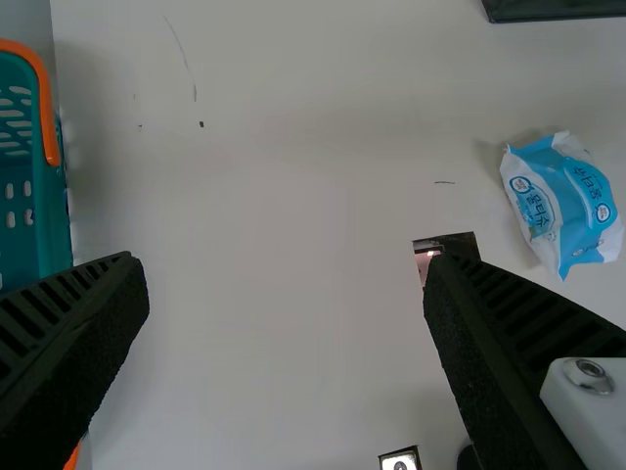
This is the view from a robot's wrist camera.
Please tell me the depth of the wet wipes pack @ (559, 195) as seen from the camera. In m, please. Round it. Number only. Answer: 0.36
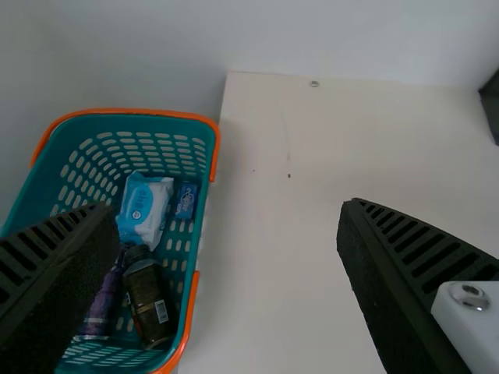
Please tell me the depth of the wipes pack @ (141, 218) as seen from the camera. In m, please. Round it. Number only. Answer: 0.56
